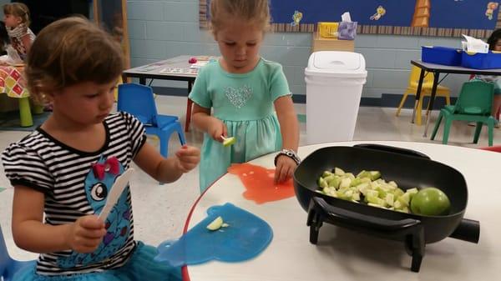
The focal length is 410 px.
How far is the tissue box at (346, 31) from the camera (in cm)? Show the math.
Edge pixels: (337, 30), (356, 30)
Real size ≈ 17.3 cm
Size in the image = 356 - 337 = 19 px
Distance = focal length · real size / size in the image = 410 · 17.3 / 19 = 373.3 cm
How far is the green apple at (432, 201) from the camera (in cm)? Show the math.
Edge pixels: (409, 202), (450, 202)
Real size ≈ 6.1 cm
Size in the image = 450 - 409 = 41 px
Distance = focal length · real size / size in the image = 410 · 6.1 / 41 = 61.0 cm
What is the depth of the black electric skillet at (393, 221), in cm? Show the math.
Edge pixels: (293, 178), (479, 230)
Real size ≈ 31.0 cm
Size in the image = √((479 - 293)² + (230 - 178)²) = 193 px
Distance = focal length · real size / size in the image = 410 · 31.0 / 193 = 65.9 cm
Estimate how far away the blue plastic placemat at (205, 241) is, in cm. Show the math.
Edge pixels: (157, 247), (272, 239)
Real size ≈ 18.9 cm
Size in the image = √((272 - 157)² + (247 - 239)²) = 115 px
Distance = focal length · real size / size in the image = 410 · 18.9 / 115 = 67.4 cm
